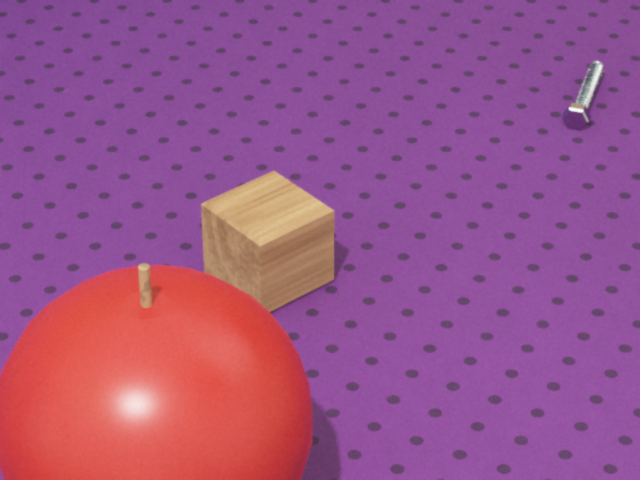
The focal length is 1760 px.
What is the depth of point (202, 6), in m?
0.638
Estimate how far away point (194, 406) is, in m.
0.370
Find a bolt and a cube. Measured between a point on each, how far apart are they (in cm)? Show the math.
Bolt: pixel (583, 99), depth ≈ 57.3 cm
Cube: pixel (269, 240), depth ≈ 47.5 cm
Difference in the image plane ≈ 10.9 cm
Depth difference = 57.3 − 47.5 = 9.8 cm
Straight-line distance = √(difference in the image plane² + depth difference²) = √(10.9² + 9.8²) = 14.7 cm
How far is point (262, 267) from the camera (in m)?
0.478
